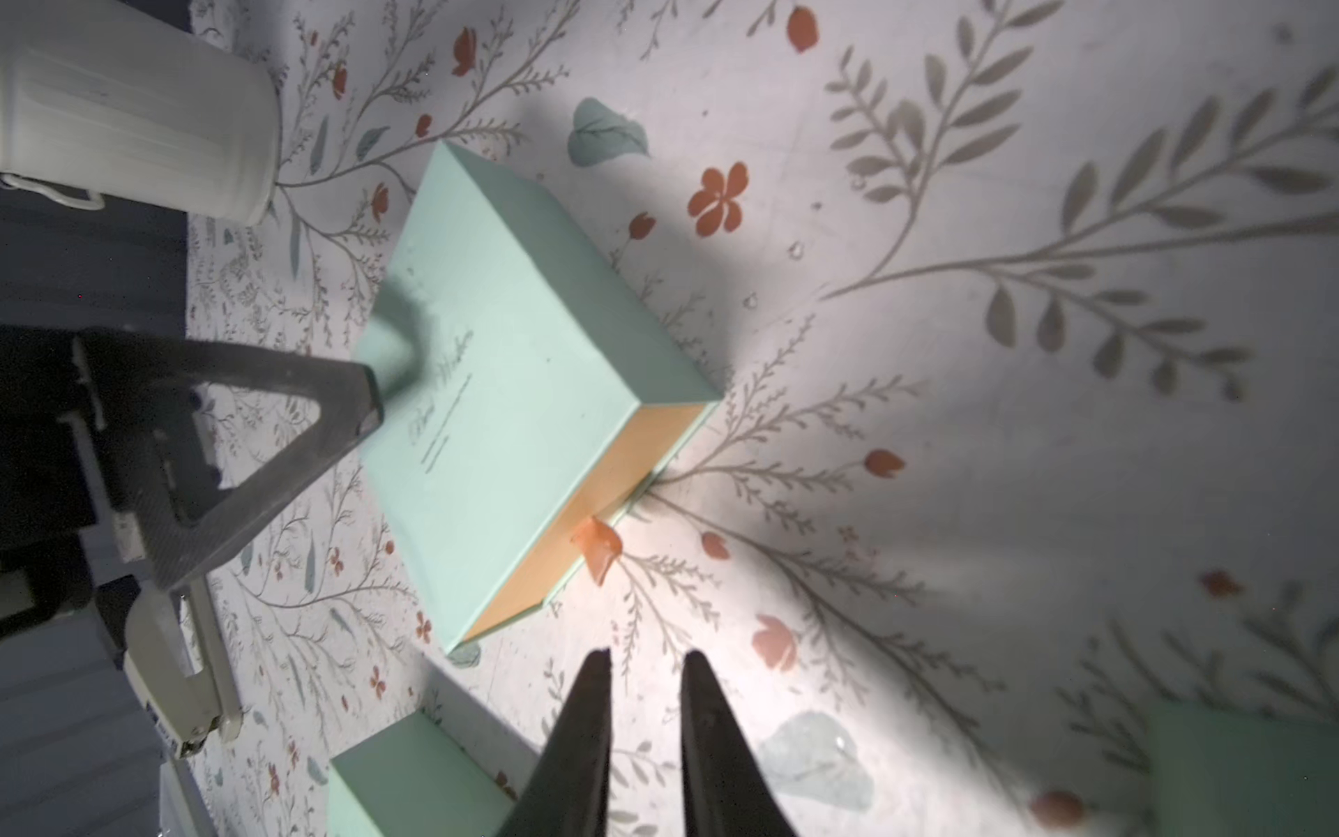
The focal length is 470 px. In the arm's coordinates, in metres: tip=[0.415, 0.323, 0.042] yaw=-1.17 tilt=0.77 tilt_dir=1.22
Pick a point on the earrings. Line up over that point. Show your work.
Earrings: at (796, 249)
Where the gripper would land: (718, 628)
Offset right in the picture ≈ 0.022 m
Offset up in the picture ≈ 0.085 m
Picture right, in the arm's axes = (cos(yaw), sin(yaw)) = (cos(-1.17), sin(-1.17)) = (0.390, -0.921)
Picture up, in the arm's axes = (-sin(yaw), cos(yaw)) = (0.921, 0.390)
Move = offset right × picture right + offset up × picture up = 0.022 × (0.390, -0.921) + 0.085 × (0.921, 0.390) = (0.087, 0.013) m
New position = tip + move = (0.415, 0.323) + (0.087, 0.013) = (0.502, 0.336) m
Length of the move = √(0.087² + 0.013²) = 0.088 m
Already lined up (within 0.02 m)? 0.088 ≥ 0.02, so no
